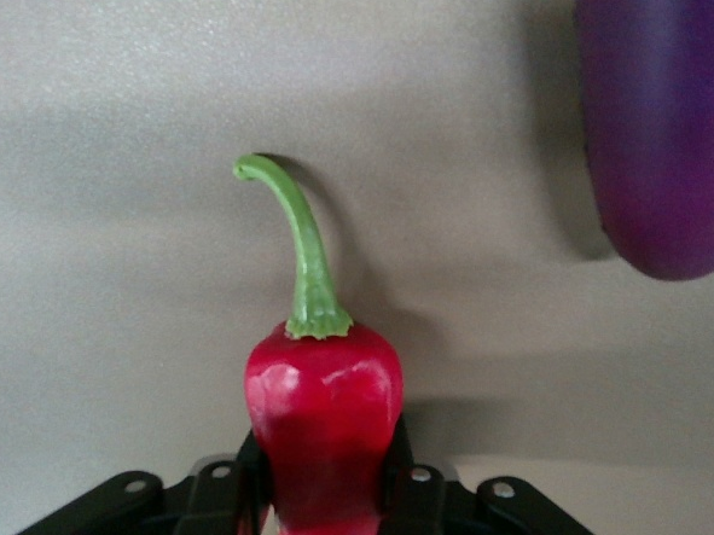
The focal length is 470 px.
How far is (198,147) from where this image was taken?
0.411 ft

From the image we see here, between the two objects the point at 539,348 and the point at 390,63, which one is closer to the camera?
the point at 390,63

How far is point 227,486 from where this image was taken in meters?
0.109

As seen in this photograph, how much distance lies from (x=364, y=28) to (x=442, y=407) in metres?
0.109

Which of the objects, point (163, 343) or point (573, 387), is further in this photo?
point (163, 343)

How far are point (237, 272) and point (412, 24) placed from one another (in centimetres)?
8.1

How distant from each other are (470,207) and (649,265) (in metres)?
0.042

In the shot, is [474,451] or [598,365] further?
[474,451]

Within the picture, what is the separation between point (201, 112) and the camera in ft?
0.398

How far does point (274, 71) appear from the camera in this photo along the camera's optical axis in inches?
4.48

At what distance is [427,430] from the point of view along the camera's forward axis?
5.94 inches

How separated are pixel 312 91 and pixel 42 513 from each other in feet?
0.749

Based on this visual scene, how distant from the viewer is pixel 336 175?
122 millimetres

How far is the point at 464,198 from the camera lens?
11.8cm

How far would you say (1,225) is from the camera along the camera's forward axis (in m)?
0.148

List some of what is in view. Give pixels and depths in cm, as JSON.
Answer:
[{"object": "short shiny red chili pepper", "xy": [323, 425], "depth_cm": 11.8}]

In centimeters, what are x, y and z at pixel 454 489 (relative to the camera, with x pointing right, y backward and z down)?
(2.5, -11.7, 5.7)

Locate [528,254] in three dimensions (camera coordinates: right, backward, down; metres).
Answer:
(0.044, -0.121, -0.003)
